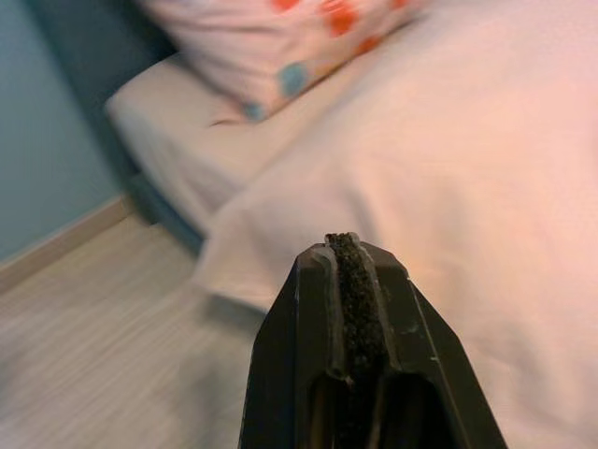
depth to the point at <83, 179>: 35 inches
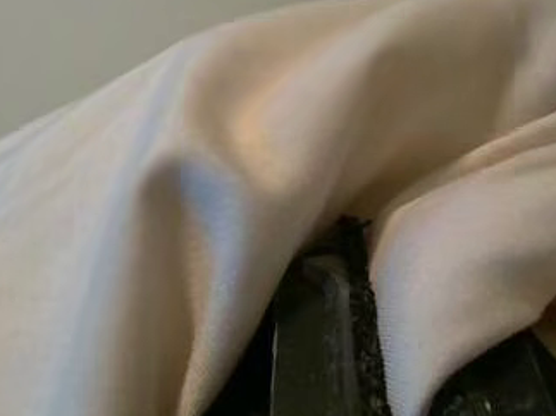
depth to the point at <243, 330>: 3 inches
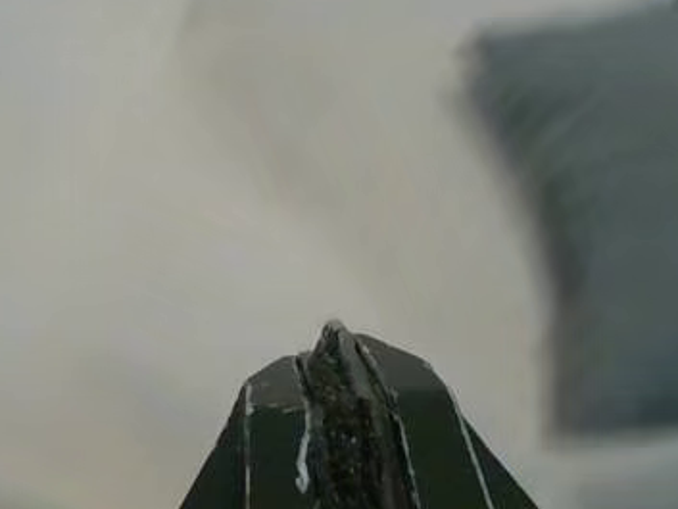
depth to the point at <563, 290>: 22 inches
